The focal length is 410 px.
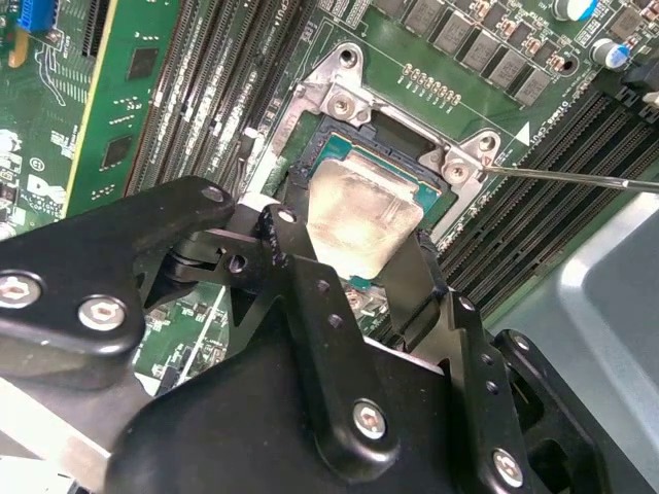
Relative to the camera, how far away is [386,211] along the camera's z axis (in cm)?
14.4

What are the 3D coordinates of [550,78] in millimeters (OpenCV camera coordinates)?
(68, -51, 124)

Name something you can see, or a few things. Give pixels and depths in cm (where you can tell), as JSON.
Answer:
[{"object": "cpu", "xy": [366, 212], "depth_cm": 14.5}, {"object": "thin wire lever", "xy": [578, 177]}]

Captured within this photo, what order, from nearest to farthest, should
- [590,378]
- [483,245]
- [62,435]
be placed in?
1. [62,435]
2. [590,378]
3. [483,245]

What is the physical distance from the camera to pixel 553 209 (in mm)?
154

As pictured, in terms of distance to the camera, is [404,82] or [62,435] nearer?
[62,435]

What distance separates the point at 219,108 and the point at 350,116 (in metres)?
0.044

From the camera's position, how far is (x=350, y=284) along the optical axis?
166 mm

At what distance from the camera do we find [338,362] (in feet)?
0.227

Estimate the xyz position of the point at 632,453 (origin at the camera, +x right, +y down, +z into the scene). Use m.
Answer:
(0.091, 0.062, 0.120)

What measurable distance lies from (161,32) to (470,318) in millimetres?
118

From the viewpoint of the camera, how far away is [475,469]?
6.4 centimetres

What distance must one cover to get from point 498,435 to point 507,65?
0.103 meters

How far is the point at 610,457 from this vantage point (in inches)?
3.33

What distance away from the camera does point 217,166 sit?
14.7cm

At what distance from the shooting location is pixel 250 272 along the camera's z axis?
10.6cm

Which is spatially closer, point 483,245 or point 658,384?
point 658,384

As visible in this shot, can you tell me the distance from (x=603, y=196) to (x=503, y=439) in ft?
0.388
